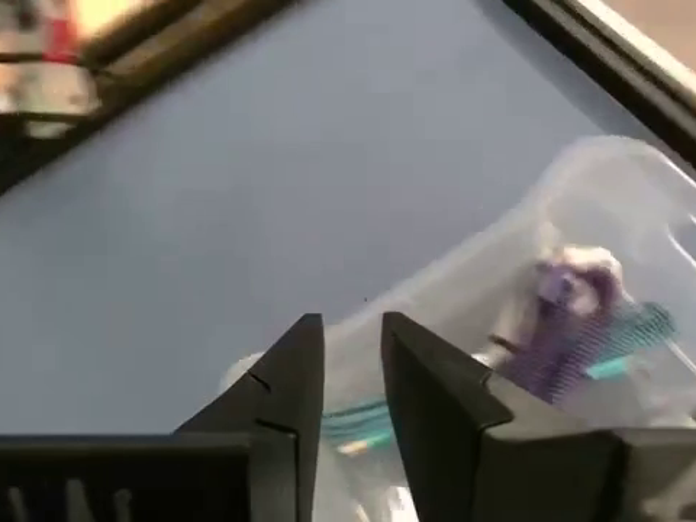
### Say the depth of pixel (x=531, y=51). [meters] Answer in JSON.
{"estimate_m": 0.29}

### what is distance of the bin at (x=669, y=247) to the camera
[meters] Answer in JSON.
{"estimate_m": 0.24}

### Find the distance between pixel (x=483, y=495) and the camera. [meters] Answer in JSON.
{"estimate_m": 0.06}

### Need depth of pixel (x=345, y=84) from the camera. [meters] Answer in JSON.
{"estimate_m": 0.31}

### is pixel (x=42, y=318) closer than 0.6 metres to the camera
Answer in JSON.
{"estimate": true}

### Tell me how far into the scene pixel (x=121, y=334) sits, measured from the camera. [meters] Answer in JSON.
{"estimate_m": 0.28}

